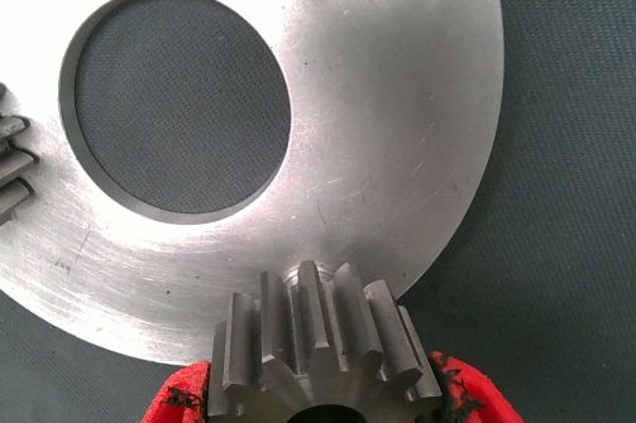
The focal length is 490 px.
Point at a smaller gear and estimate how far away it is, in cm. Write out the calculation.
Pixel: (323, 417)
Edges: (210, 382), (436, 382)
Size in pixels = 436 - 210 = 226 px
True size ≈ 3.9 cm
Distance = focal length × true size / size in pixels = 490 × 3.9 / 226 = 8.5 cm
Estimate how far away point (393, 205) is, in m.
0.11
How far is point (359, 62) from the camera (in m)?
0.10
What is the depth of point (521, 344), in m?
0.14
